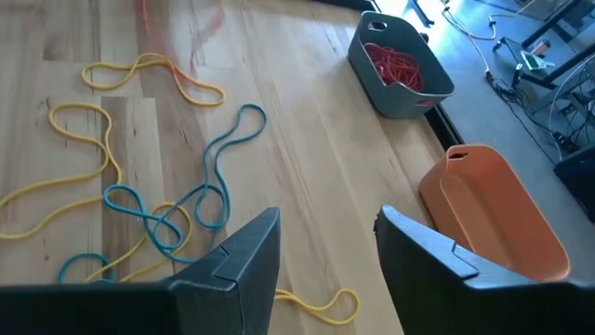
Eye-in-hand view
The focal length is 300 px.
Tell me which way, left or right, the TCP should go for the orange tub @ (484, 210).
right
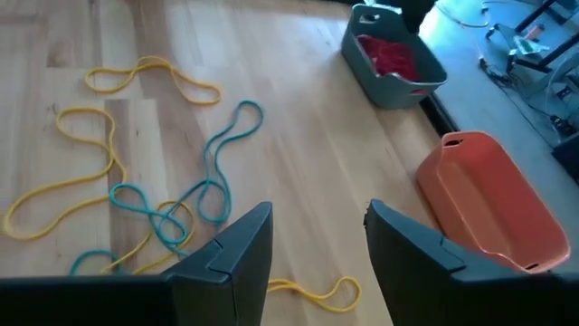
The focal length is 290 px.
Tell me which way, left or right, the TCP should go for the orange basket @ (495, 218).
right
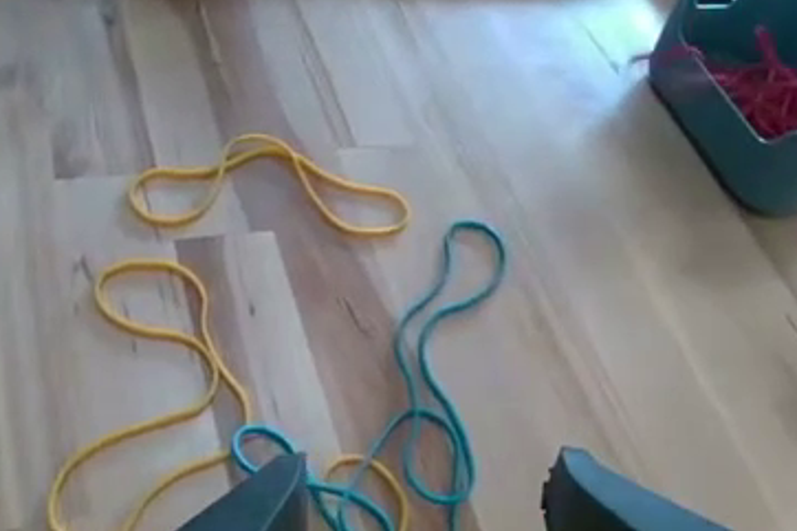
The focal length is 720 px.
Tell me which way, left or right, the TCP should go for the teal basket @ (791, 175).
right
